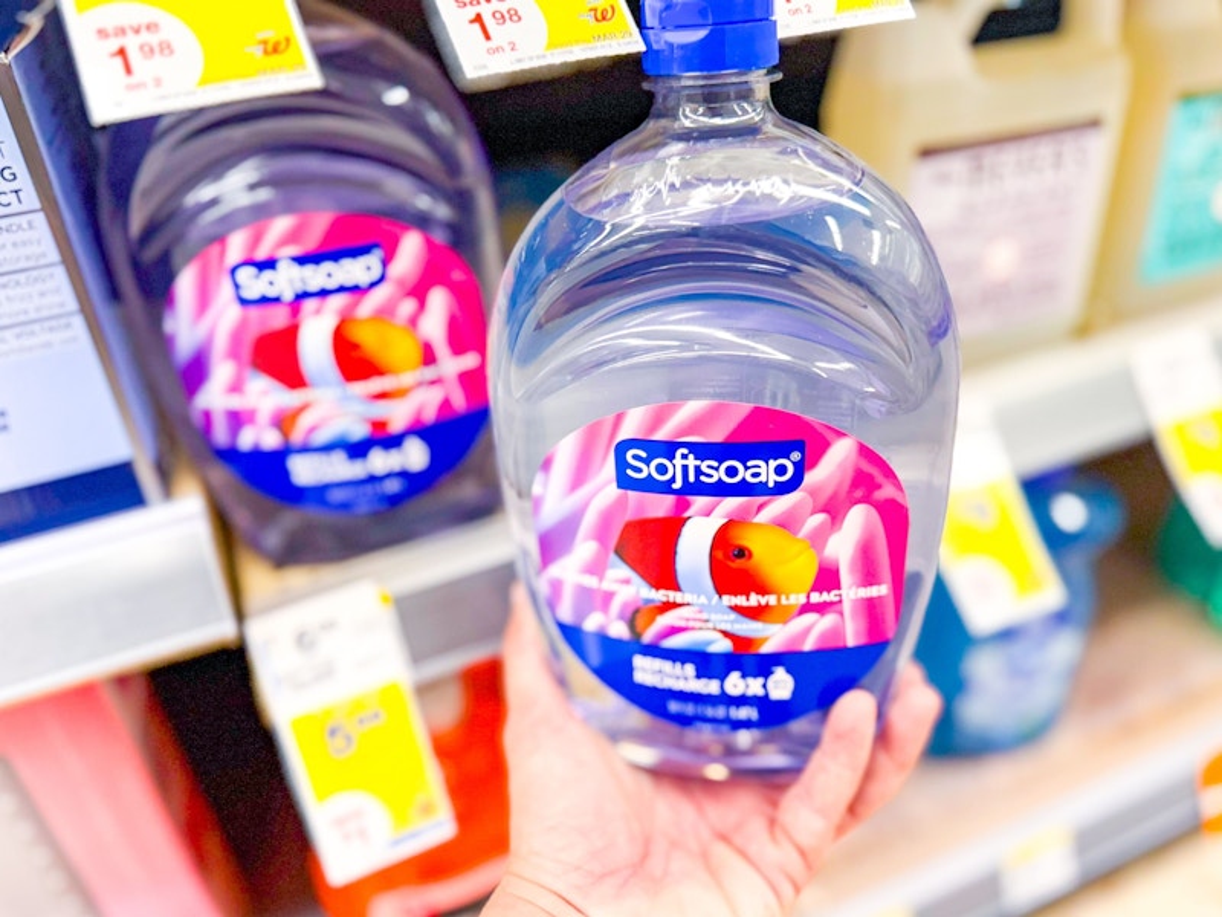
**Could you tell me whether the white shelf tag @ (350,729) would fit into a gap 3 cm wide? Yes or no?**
no

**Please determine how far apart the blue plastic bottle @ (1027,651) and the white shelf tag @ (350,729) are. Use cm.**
The distance of the blue plastic bottle @ (1027,651) from the white shelf tag @ (350,729) is about 30.1 cm.

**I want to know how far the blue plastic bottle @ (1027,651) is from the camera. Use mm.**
Along the camera's viewing axis, the blue plastic bottle @ (1027,651) is 589 mm out.

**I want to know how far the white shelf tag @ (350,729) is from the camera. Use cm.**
The z-distance from the camera to the white shelf tag @ (350,729) is 44.0 cm.

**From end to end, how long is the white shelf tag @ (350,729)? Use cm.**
The maximum extent of the white shelf tag @ (350,729) is roughly 8.8 cm.

